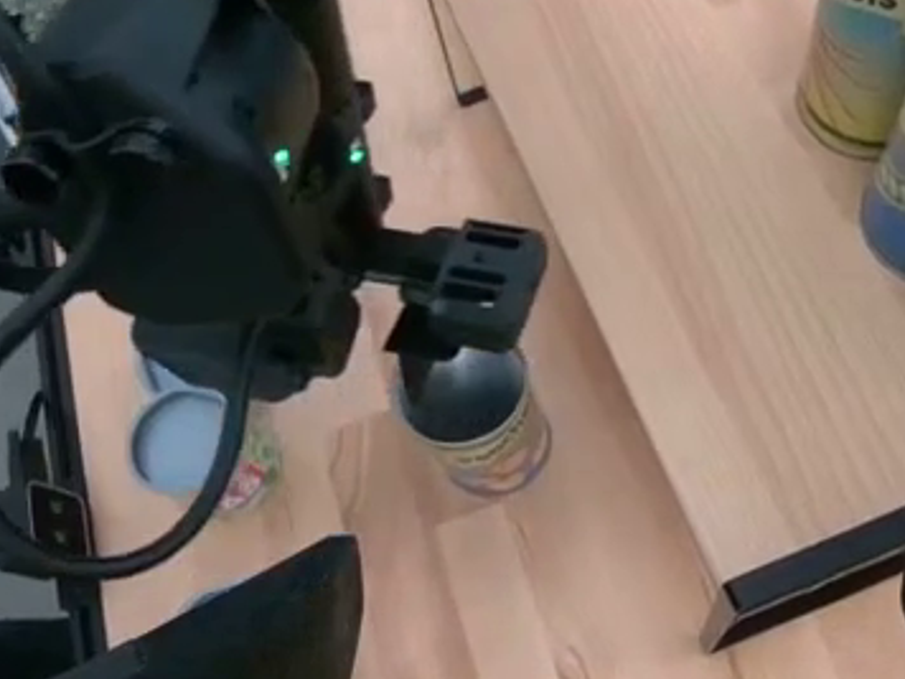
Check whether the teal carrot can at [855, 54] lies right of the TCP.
Yes.

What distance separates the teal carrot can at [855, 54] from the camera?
31.8 centimetres.

